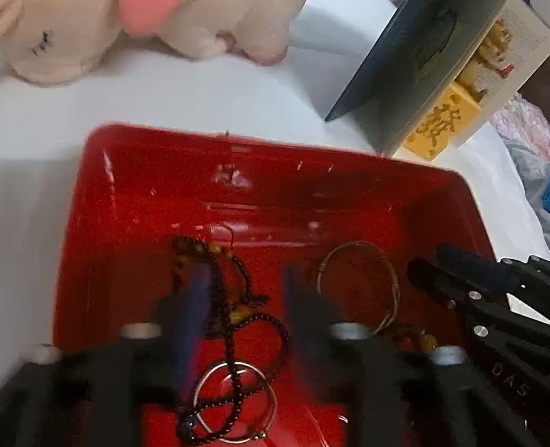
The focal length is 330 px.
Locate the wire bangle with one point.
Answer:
(356, 283)

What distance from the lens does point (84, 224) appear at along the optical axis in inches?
4.97

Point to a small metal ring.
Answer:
(238, 401)

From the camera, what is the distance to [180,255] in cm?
18.6

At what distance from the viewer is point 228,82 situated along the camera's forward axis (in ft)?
0.883

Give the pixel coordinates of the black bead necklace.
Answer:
(228, 321)

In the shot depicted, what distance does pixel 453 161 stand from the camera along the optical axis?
1.178 feet

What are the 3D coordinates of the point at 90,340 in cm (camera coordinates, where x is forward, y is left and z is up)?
(13.8, 9.0, -6.1)

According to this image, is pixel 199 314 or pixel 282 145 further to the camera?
pixel 282 145

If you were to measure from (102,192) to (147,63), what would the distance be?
0.492 feet

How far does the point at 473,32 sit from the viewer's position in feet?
0.598

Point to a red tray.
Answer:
[94,213]

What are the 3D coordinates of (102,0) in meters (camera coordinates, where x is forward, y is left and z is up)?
(0.145, 0.103, 0.134)

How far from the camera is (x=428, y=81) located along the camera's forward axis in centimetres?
23.7

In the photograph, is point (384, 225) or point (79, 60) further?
point (384, 225)

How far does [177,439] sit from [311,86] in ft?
1.038

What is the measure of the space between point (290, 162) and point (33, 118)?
187 mm

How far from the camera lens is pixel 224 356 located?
169 mm

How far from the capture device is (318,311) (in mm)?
96

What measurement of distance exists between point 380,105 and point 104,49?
27.4 centimetres

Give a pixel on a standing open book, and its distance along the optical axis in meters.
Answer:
[431, 42], 0.238 meters
